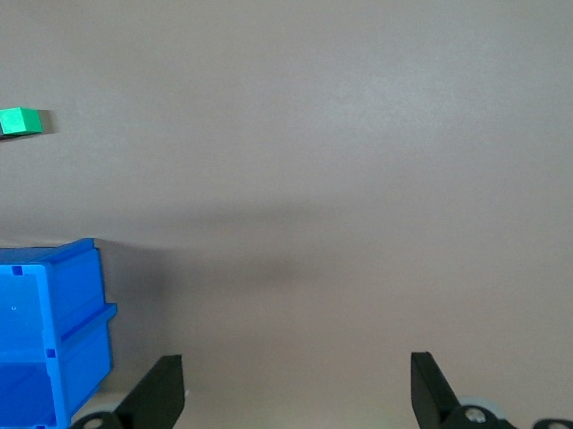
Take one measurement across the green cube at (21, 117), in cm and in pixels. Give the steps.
True span ≈ 3.8 cm
Edges: (21, 108), (21, 134)
Span in the image = 134 - 108 = 26 px
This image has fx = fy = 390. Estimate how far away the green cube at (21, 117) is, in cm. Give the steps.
Distance from the camera = focal length × true span / span in the image = 390 × 3.8 / 26 = 57.0 cm
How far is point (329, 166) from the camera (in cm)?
60.3
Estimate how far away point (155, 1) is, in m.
0.565
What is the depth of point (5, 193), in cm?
63.2
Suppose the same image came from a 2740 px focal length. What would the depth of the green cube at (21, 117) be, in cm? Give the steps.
Distance from the camera = focal length × true span / span in the image = 2740 × 3.8 / 26 = 400.5 cm
